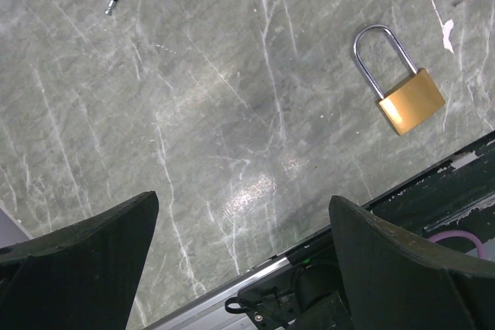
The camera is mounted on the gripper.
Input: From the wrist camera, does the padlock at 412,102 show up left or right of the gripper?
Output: Looks like right.
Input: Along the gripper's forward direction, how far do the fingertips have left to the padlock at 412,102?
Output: Close to 164 mm.
